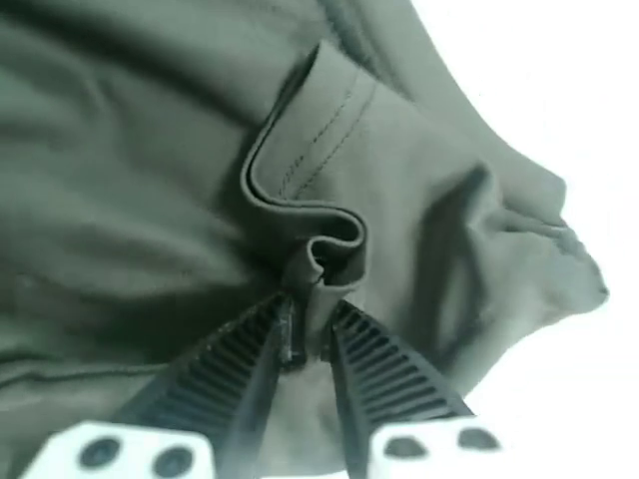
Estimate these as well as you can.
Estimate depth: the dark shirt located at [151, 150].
12.7 cm
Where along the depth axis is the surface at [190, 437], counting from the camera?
7.4 cm
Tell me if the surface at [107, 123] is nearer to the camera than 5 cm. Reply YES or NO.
NO
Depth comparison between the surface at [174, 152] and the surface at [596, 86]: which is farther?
The surface at [596, 86]
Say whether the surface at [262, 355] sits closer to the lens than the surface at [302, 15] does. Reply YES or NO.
YES
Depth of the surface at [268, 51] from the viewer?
12.5 cm
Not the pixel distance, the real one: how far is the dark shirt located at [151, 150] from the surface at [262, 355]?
6.6 cm
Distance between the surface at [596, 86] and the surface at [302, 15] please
9.9 cm
